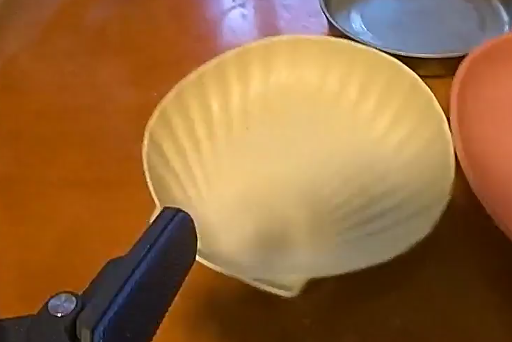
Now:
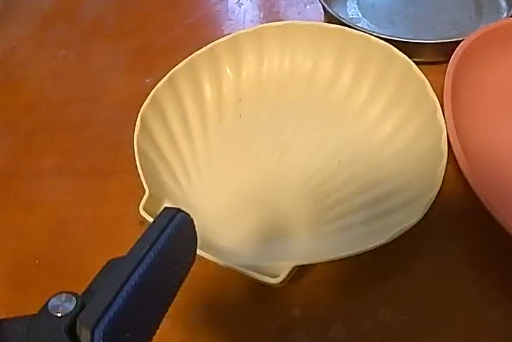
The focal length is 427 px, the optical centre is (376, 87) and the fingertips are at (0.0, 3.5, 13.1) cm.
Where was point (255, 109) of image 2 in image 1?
[263, 123]
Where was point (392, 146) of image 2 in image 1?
[399, 160]
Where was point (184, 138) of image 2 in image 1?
[193, 152]
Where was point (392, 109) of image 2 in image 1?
[399, 123]
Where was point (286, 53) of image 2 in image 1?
[294, 67]
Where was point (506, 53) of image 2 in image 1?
[511, 67]
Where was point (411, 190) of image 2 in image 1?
[419, 203]
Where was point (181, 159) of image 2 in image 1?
[190, 172]
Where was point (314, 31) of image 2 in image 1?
[321, 46]
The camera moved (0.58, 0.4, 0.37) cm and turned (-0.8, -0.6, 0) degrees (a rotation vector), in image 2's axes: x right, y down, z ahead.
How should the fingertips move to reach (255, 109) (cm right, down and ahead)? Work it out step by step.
Same point in image 1: (263, 123)
Lens distortion: small
Corrected for the turn = (263, 123) rotated by (0.8, 0.6, 0) degrees = (268, 117)
Parallax in x = 268 - 255 = 13 px
Pixels from centre = 268 - 376 = -108 px
Depth = (focal length * move right - pixels from centre * move ahead) / parallax = (427 * 0.58 - (-108) * 0.37) / 13 = (247.66 - (-39.96)) / 13 = 287.62 / 13 = 22.1 cm
Right of the camera ≈ -6.5 cm
Down from the camera ≈ 1.2 cm
Offset = (right, down, depth) - fingertips = (-6.5, 1.2, 22.1) - (0.0, 3.5, 13.1) = (-6.5, -2.3, 9.0) cm
Would closing now pinch that exact spot? no
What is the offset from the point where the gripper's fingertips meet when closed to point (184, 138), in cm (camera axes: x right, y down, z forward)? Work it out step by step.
Same point in image 1: (193, 152)
Lens distortion: large, but it has little effect on this depth
Corrected for the turn = (193, 152) rotated by (0.8, 0.6, 0) degrees = (199, 146)
Parallax in x = 199 - 184 = 15 px
Pixels from centre = 199 - 376 = -177 px
Depth = (focal length * move right - pixels from centre * move ahead) / parallax = (427 * 0.58 - (-177) * 0.37) / 15 = (247.66 - (-65.49)) / 15 = 313.15 / 15 = 20.9 cm
Right of the camera ≈ -10.2 cm
Down from the camera ≈ 2.7 cm
Offset = (right, down, depth) - fingertips = (-10.2, 2.7, 20.9) - (0.0, 3.5, 13.1) = (-10.2, -0.8, 7.8) cm
Would closing now pinch that exact spot? no
